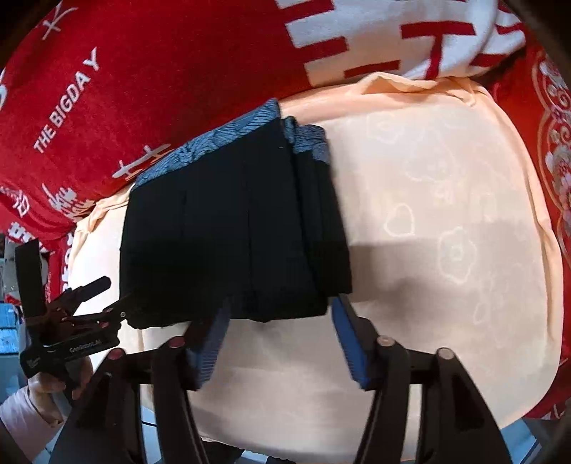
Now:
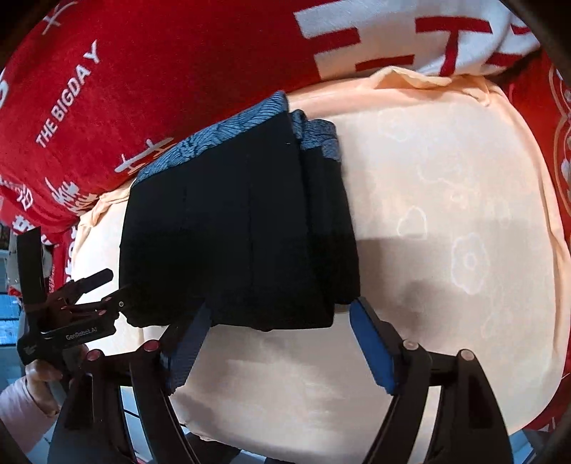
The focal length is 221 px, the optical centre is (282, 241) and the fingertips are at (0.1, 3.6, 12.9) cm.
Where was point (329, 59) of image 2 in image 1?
[319, 67]
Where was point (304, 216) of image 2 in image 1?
[297, 215]
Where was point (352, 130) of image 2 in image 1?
[341, 134]
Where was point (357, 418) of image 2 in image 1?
[354, 414]
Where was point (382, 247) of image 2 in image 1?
[371, 244]
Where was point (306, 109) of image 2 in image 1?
[298, 115]
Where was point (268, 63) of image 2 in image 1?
[262, 72]
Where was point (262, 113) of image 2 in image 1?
[257, 120]
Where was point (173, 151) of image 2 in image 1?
[172, 156]
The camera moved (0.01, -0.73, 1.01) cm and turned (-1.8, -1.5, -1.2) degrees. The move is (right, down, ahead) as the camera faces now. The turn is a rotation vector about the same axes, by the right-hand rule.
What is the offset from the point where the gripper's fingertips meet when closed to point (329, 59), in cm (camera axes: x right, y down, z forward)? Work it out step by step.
Match in image 1: (319, 67)
Lens distortion: too large to triangulate
Depth by eye ≈ 17.2 cm
Right of the camera ≈ 5.1 cm
Down from the camera ≈ -19.7 cm
From the fingertips = (right, down, depth) - fingertips = (5.1, -19.7, 17.2) - (0.1, 3.6, 12.9) = (5.0, -23.3, 4.3) cm
Between the fingers? no
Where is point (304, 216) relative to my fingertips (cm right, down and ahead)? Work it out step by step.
Match in image 1: (297, 215)
Lens distortion: small
With the camera's turn undone = (297, 215) rotated by (1.8, 1.5, 1.2) degrees = (304, 208)
Parallax in y = 208 - 216 = -8 px, too small to triangulate
Depth by eye ≈ 15.3 cm
Right of the camera = (x - centre x) × depth / focal length = (304 - 282) × 15.3 / 221 = 1.5 cm
Down from the camera = (y - centre y) × depth / focal length = (216 - 241) × 15.3 / 221 = -1.7 cm
From the fingertips = (right, down, depth) - fingertips = (1.5, -1.7, 15.3) - (0.1, 3.6, 12.9) = (1.4, -5.3, 2.4) cm
Between the fingers? no
